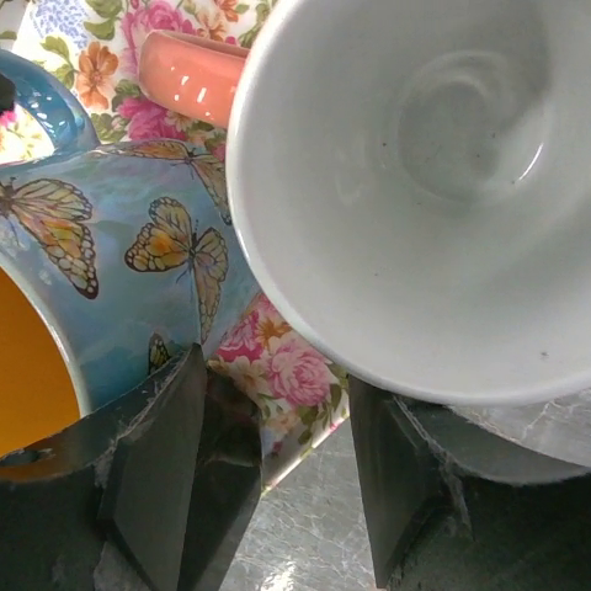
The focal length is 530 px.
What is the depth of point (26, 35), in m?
0.21
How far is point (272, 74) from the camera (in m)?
0.09
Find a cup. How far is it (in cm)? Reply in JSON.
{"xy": [510, 160], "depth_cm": 16.5}
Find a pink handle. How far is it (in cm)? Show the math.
Location: (190, 67)
Edge pixels: (176, 111), (198, 38)
Apparent size = sqrt((198 - 176)**2 + (111 - 38)**2) = 76 px
Physical size ~ 1.6 cm
Distance = focal length * physical size / apparent size = 530 * 1.6 / 76 = 11.2 cm
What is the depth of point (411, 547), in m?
0.08
